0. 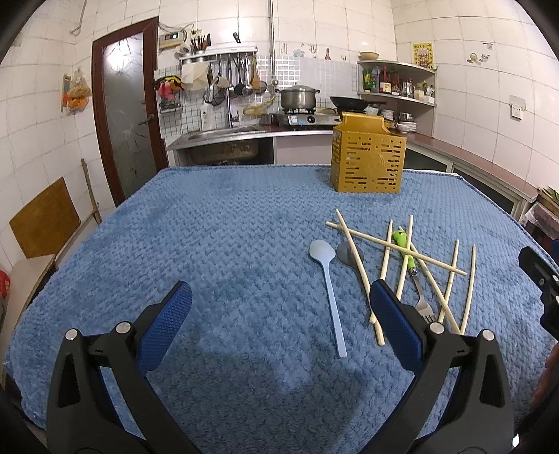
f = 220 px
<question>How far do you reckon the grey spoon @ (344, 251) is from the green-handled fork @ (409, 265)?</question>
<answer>0.090 m</answer>
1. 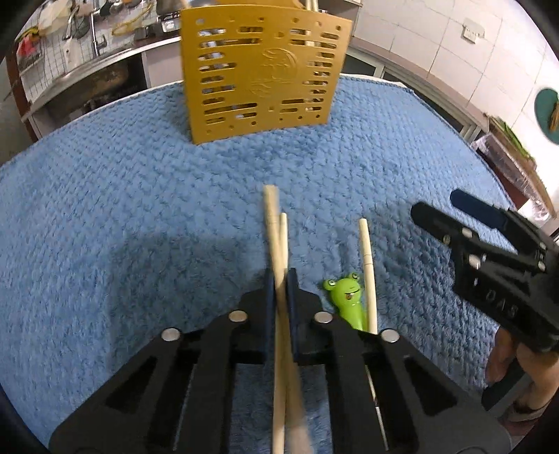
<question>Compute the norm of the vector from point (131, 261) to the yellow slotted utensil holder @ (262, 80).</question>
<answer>0.174 m</answer>
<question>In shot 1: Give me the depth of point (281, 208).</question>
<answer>0.155 m</answer>
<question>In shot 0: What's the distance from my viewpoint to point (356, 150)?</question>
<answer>0.387 m</answer>
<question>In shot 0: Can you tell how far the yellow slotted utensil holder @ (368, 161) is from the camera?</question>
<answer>0.398 m</answer>
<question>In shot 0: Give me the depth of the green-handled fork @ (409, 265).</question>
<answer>0.232 m</answer>
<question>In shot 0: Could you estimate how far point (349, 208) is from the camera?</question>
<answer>0.375 m</answer>
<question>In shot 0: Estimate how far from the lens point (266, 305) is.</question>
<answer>0.207 m</answer>
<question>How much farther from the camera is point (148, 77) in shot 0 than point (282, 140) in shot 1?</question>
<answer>0.965 m</answer>
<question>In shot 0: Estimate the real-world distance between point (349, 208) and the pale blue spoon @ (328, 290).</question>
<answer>0.199 m</answer>
